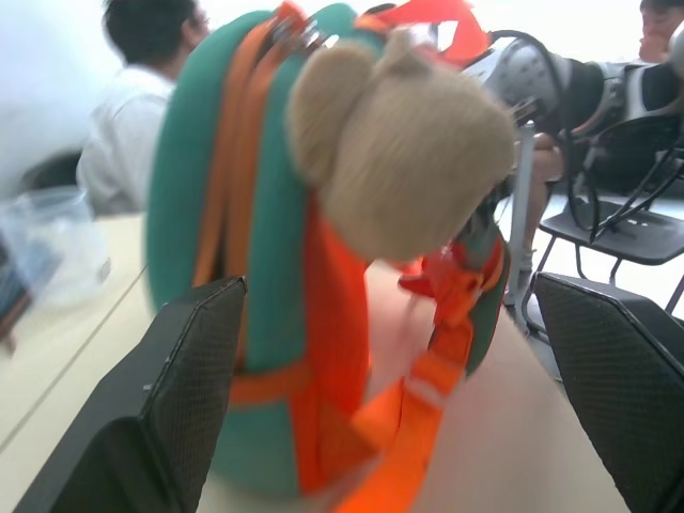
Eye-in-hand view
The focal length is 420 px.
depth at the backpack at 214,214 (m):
0.161
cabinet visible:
No.
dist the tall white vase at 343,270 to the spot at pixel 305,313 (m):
No tall white vase visible.
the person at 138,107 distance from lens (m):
0.825
